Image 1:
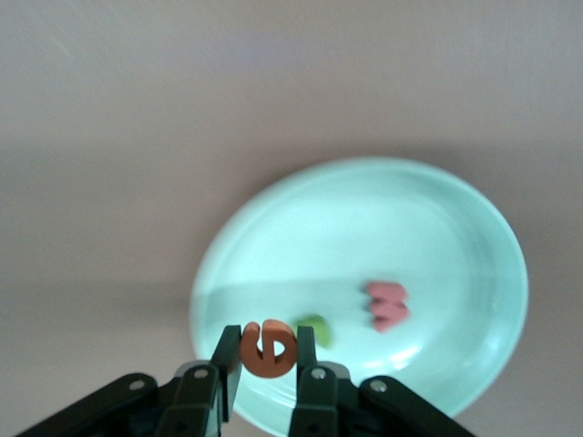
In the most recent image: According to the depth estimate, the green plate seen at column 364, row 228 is 20.6 cm from the camera.
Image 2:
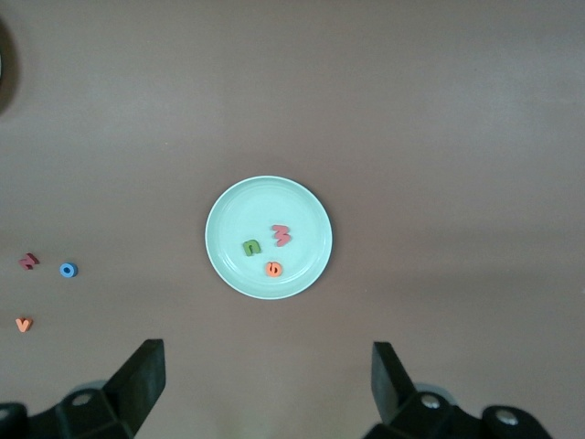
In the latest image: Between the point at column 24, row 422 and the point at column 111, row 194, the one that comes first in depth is the point at column 24, row 422.
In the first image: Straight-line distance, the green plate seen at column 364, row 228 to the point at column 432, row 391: 12.9 cm.
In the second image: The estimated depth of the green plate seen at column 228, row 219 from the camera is 56.5 cm.
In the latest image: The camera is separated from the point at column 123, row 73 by 53.8 cm.
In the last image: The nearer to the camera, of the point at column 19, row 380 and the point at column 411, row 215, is the point at column 411, row 215.
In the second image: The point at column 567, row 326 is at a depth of 57.5 cm.
